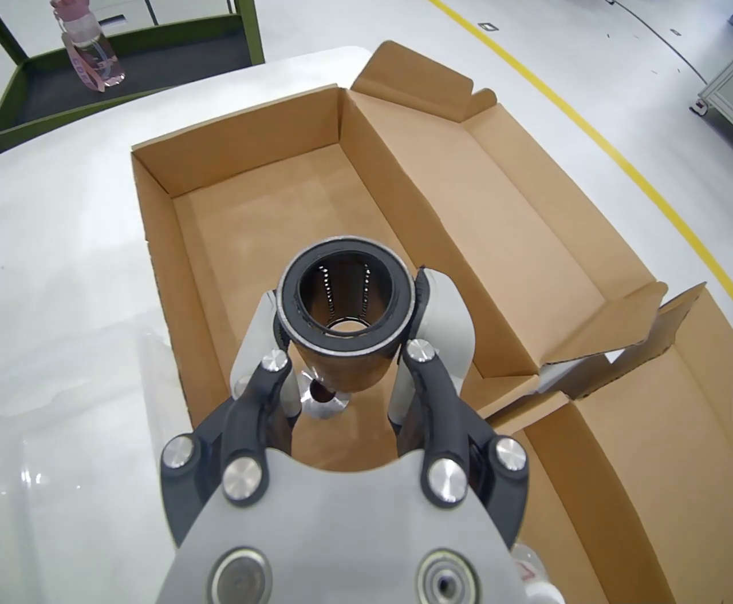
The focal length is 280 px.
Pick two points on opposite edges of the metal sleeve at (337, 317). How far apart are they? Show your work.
Real span ≈ 5.2 cm
Opposite edges: (295, 345), (408, 272)
Span in the image = √((408 − 295)² + (345 − 272)²) = 135 px
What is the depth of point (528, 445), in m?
0.21
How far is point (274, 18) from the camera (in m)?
1.46
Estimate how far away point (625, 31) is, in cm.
174.4
